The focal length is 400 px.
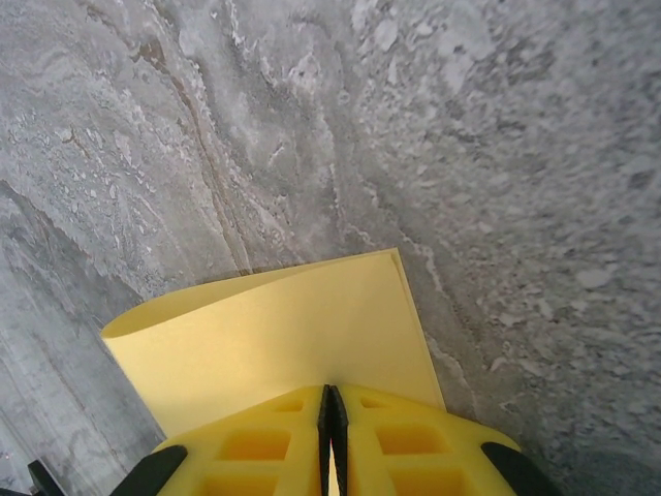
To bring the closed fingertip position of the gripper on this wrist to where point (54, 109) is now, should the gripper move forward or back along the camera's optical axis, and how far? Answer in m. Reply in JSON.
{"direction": "forward", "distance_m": 0.051}

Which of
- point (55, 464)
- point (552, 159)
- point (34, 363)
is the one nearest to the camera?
point (552, 159)

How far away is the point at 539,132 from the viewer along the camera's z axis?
0.172 ft

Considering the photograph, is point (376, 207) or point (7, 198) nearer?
point (376, 207)

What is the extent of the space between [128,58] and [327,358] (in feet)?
0.304

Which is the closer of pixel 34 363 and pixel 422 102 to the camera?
pixel 422 102

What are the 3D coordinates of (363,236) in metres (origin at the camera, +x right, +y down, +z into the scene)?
(0.006, -0.002, 0.075)

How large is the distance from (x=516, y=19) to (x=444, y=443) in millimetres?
62

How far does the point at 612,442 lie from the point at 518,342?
0.019m

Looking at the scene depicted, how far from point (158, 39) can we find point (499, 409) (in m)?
0.108

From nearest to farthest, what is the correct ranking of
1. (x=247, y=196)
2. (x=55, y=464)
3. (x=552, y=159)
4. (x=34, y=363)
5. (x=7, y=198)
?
1. (x=552, y=159)
2. (x=247, y=196)
3. (x=7, y=198)
4. (x=34, y=363)
5. (x=55, y=464)

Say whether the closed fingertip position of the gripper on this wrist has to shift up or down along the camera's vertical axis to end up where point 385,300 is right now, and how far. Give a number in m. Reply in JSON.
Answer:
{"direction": "up", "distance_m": 0.026}

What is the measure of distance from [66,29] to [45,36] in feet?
0.056

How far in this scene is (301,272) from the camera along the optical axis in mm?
86

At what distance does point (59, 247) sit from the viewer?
7.31 inches

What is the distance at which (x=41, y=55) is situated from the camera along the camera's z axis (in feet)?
0.448

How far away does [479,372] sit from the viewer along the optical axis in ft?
0.225

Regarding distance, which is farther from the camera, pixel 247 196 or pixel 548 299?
pixel 247 196

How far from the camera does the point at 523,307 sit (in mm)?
61

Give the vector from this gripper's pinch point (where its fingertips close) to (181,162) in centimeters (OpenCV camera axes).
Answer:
(-4.0, -5.8, 1.1)

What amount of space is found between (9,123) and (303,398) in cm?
18.8

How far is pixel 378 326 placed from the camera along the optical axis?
79 mm

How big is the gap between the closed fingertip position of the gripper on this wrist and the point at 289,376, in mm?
12

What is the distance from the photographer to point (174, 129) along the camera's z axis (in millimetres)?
102

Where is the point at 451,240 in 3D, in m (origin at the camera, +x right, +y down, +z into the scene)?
(0.019, -0.001, 0.065)

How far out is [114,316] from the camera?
0.169m

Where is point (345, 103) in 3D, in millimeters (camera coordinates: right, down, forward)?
(2, -25, 69)
